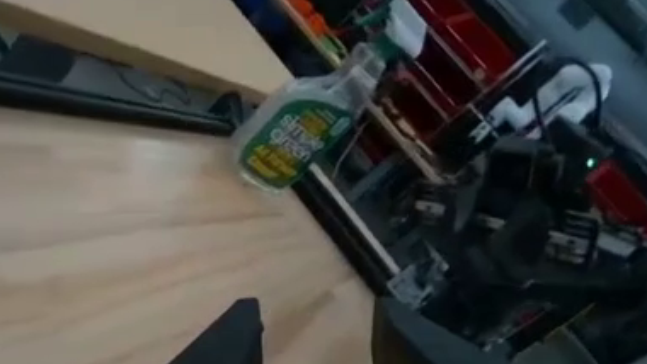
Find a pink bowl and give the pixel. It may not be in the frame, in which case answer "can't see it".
can't see it
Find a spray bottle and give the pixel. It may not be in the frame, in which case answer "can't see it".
(297, 130)
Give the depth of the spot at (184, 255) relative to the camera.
about 467 millimeters
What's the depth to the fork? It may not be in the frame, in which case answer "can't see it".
can't see it
